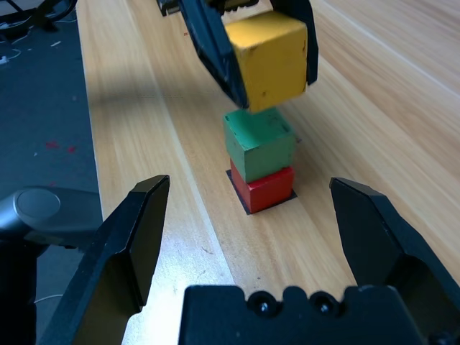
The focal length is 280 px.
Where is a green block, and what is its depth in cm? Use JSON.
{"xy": [260, 143], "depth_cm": 19.2}
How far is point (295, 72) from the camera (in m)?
0.17
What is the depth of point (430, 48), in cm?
35.3
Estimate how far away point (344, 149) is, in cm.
27.6
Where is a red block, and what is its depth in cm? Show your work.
Position in the image: (263, 189)
Edge pixels: (234, 185), (292, 192)
Apparent size = √((292 − 234)² + (192 − 185)²) = 58 px
Physical size ≈ 5.1 cm
Distance = focal length × physical size ÷ apparent size = 280 × 5.1 ÷ 58 = 24.6 cm
